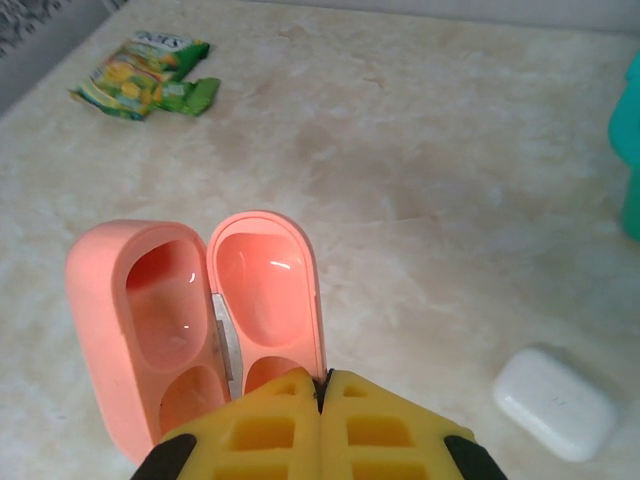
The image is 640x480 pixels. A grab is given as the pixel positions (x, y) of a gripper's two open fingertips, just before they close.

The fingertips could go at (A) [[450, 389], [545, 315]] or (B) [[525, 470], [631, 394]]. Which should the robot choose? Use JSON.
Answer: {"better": "B", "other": "slips"}

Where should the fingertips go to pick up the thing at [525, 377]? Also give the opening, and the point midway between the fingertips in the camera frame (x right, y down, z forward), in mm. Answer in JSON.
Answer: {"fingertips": [[513, 446], [580, 362]], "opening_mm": 66, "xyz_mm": [135, 95, 232]}

